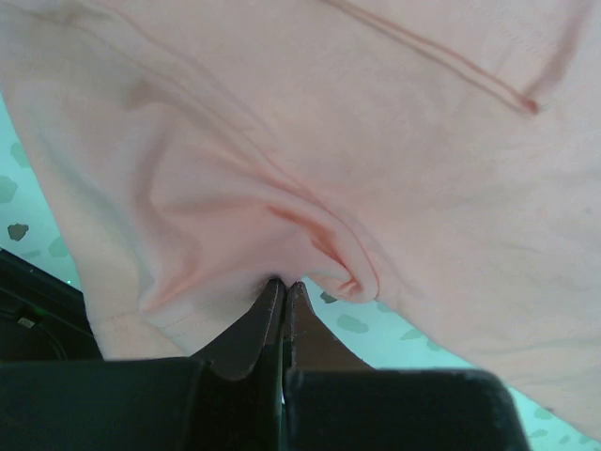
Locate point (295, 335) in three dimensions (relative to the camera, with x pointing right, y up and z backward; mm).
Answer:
(-3, -26, -89)

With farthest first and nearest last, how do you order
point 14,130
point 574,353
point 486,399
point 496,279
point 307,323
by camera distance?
point 574,353 > point 496,279 > point 14,130 > point 307,323 > point 486,399

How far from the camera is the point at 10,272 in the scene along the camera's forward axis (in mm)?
194

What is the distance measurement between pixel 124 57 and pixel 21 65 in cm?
3.9

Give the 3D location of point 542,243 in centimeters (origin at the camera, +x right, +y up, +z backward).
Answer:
(13.2, -0.9, -20.2)

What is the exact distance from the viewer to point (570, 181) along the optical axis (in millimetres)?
191

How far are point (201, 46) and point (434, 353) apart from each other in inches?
8.55

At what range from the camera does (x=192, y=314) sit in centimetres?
18.3

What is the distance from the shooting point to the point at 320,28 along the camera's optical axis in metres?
0.157

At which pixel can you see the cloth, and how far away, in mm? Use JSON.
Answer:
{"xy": [282, 170], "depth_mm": 177}

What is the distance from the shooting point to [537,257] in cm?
20.5

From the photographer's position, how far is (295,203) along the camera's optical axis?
177mm

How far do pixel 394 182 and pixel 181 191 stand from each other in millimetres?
103

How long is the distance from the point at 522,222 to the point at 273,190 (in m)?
0.136

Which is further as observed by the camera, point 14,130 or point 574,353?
point 574,353

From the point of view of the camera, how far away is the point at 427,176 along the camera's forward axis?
18.3cm

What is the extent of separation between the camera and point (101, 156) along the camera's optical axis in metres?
0.158

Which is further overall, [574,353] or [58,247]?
[574,353]
